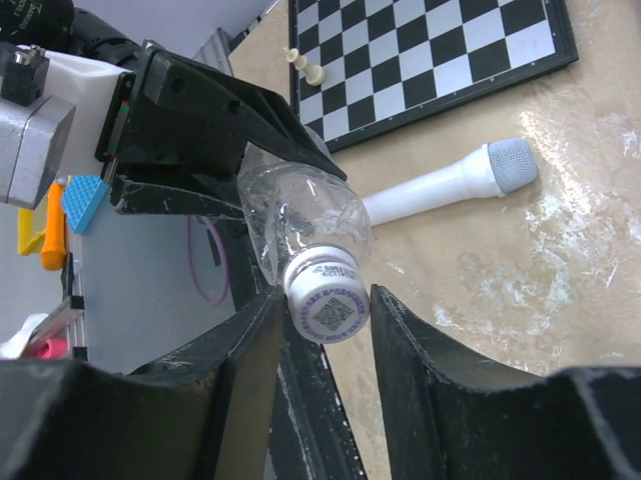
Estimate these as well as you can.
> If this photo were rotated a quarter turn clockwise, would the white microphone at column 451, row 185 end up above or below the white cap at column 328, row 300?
Below
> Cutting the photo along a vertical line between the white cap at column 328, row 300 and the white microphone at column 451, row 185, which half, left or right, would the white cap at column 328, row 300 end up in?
Left
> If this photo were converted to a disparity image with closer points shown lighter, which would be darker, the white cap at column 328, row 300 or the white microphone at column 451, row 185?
The white microphone
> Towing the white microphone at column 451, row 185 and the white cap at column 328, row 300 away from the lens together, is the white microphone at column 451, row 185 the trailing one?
No
